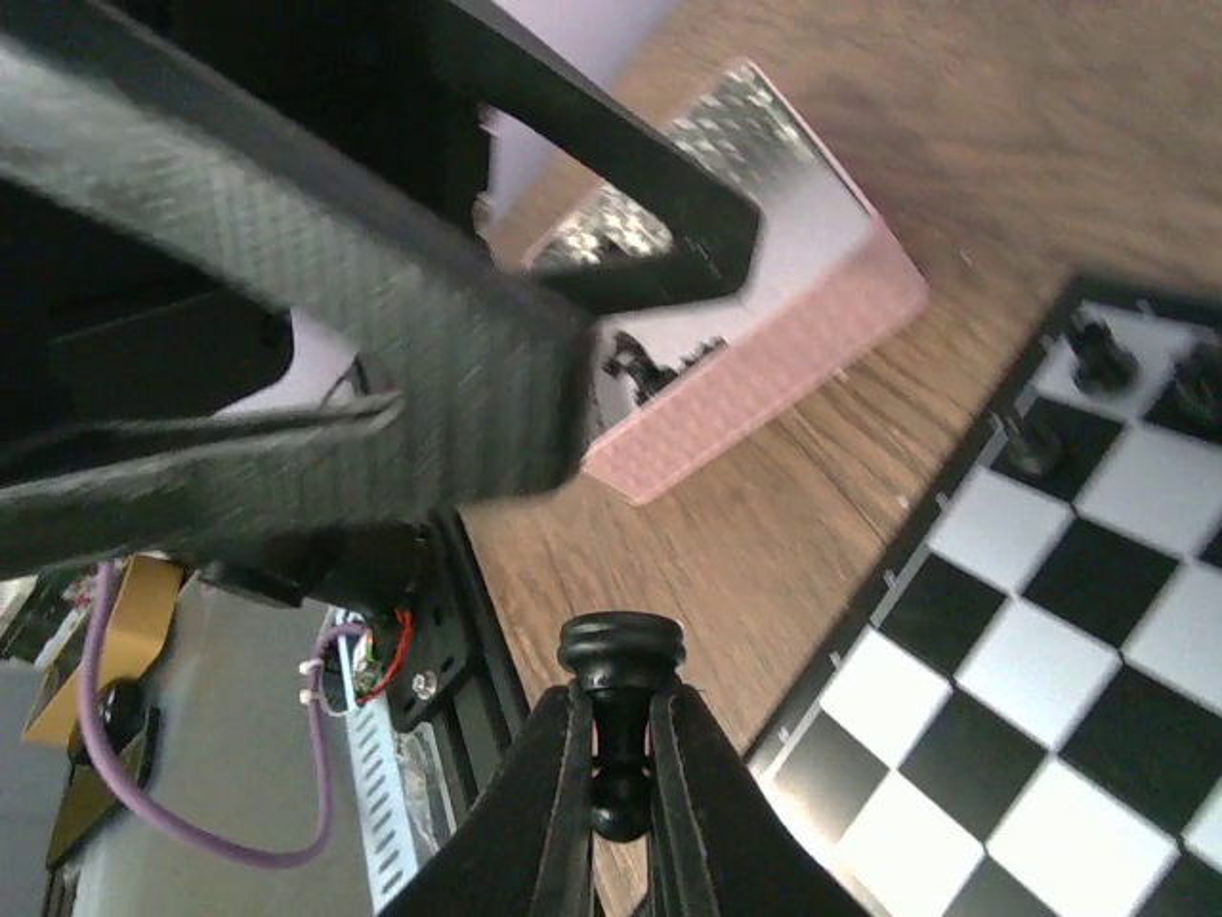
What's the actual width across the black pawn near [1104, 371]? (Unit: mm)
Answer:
16 mm
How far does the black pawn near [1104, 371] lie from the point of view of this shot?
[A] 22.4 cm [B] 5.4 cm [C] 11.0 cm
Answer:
A
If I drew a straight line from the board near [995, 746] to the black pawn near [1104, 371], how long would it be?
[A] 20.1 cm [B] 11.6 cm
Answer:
B
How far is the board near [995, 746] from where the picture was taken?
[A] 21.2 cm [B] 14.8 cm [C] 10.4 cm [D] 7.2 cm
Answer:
A
